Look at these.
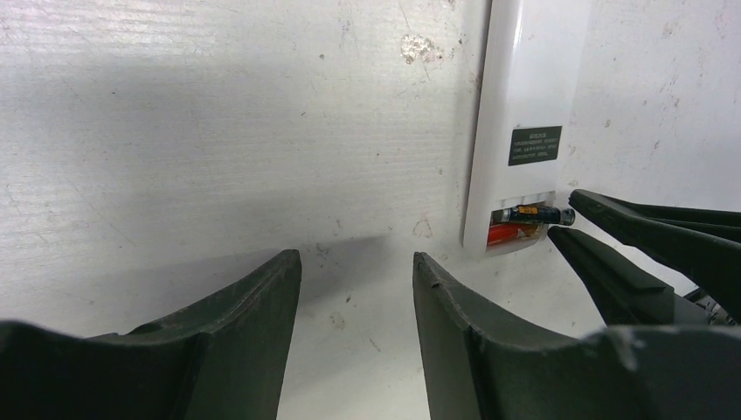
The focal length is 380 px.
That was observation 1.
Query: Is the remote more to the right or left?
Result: right
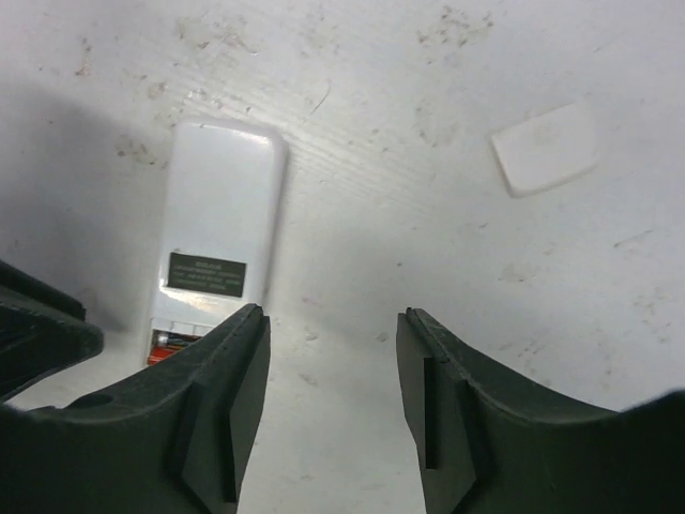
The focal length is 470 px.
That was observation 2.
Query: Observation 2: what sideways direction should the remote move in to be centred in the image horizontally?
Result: right
